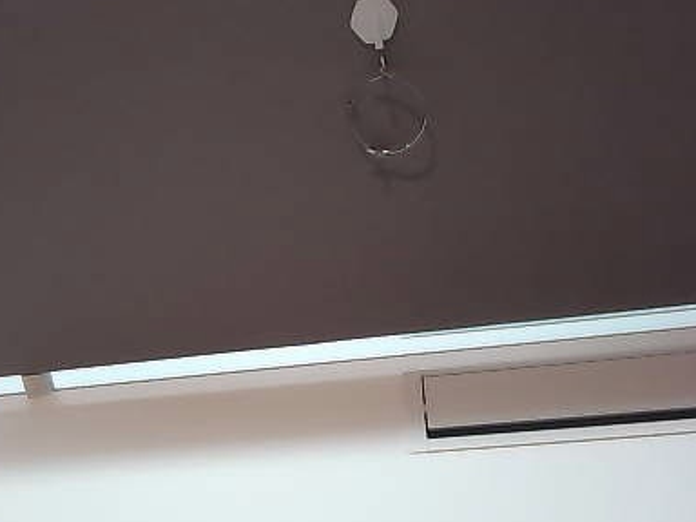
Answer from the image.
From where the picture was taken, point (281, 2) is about 56.2 centimetres away.
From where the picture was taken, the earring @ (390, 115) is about 58.3 centimetres away.
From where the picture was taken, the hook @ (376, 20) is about 56.5 centimetres away.
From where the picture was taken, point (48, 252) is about 62.2 centimetres away.
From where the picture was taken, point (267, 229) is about 61.1 centimetres away.
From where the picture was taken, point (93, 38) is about 57.1 centimetres away.
